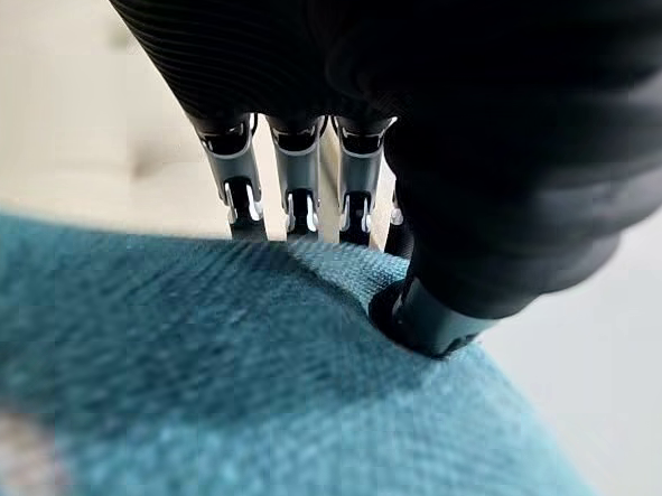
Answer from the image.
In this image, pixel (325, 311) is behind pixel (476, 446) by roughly twenty millimetres.
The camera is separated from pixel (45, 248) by seventy-eight millimetres.
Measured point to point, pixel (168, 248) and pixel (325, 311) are forty-two millimetres apart.
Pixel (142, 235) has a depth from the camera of ninety-four millimetres.
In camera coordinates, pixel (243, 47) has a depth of seventy-nine millimetres.
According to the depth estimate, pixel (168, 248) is ninety millimetres from the camera.
